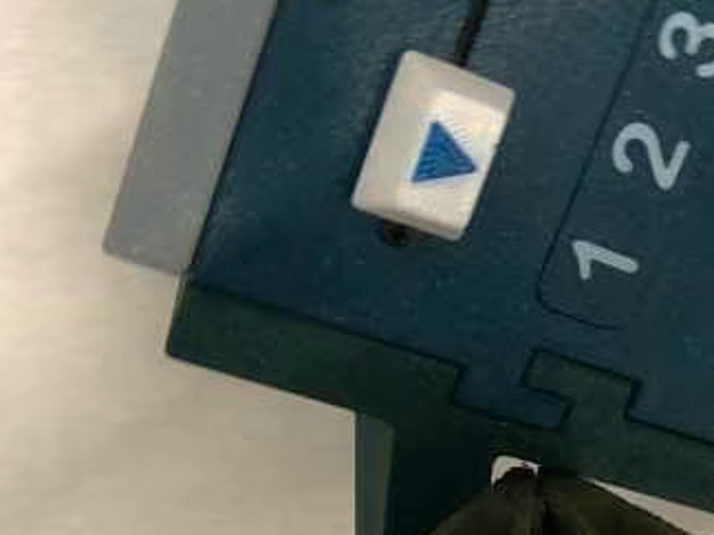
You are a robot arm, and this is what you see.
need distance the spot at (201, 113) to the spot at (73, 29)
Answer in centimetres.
~8.3 cm
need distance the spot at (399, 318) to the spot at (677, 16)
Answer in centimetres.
~4.7 cm
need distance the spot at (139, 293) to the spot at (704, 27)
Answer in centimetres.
~12.2 cm
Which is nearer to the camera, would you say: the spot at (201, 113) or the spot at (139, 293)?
It looks like the spot at (201, 113) is nearer.
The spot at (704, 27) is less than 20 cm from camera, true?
Yes.
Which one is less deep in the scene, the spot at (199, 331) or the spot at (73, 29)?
the spot at (199, 331)
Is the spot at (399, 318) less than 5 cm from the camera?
No.
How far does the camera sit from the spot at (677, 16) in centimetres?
About 10.7 cm.
